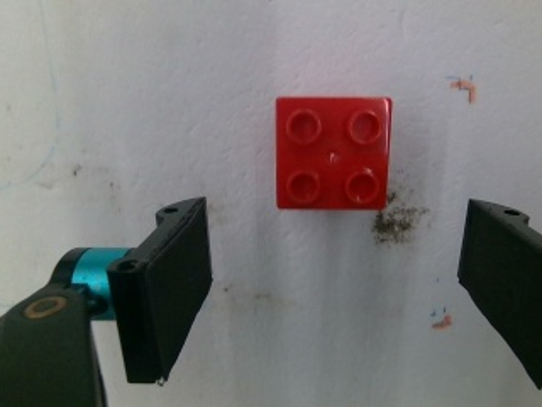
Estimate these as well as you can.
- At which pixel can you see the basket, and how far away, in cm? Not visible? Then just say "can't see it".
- can't see it
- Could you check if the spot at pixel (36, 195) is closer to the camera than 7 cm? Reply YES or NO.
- NO.
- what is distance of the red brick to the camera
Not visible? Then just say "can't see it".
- Approx. 9.7 cm.
